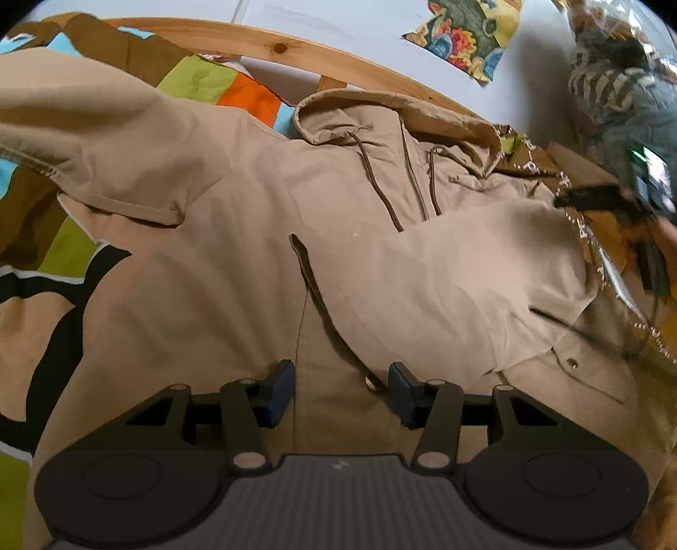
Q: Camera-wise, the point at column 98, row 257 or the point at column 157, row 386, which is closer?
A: the point at column 157, row 386
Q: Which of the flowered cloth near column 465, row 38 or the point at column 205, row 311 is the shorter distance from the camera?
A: the point at column 205, row 311
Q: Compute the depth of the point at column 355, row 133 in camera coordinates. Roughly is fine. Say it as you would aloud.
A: fourteen inches
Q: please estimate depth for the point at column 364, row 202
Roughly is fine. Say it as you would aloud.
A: thirteen inches
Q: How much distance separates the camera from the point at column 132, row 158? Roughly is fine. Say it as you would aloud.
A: seven inches
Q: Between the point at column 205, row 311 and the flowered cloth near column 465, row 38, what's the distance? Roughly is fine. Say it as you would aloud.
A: twenty-eight inches
